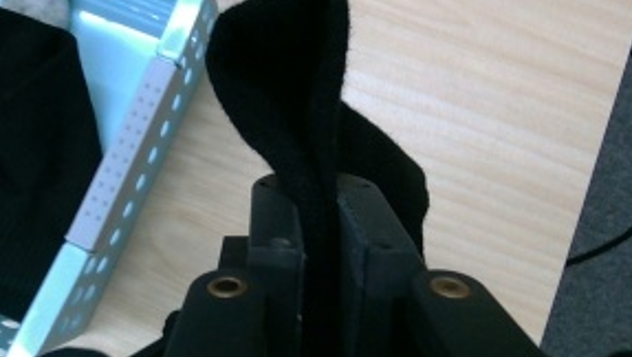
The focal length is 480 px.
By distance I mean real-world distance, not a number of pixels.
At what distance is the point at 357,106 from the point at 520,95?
0.089 metres

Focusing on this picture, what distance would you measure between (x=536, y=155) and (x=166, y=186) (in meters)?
0.200

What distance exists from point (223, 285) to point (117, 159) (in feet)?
0.395

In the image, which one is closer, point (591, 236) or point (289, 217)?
point (289, 217)

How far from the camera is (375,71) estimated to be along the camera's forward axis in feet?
0.894

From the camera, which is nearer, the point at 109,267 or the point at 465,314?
the point at 465,314

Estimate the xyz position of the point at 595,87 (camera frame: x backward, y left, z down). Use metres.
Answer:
(-0.276, -0.151, -0.050)

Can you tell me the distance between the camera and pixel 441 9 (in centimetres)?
28.0

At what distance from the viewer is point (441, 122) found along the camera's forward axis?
0.269 meters

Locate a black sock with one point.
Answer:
[287, 84]

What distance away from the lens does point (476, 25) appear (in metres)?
0.279

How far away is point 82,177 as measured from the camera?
241mm

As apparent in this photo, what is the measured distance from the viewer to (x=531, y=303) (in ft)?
0.842

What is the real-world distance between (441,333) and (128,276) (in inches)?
8.72

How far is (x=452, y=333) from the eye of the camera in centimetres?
6.3

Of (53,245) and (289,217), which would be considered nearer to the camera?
(289,217)

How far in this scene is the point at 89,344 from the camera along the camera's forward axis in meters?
0.241

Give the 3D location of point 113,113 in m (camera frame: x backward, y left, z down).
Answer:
(-0.259, 0.114, -0.037)
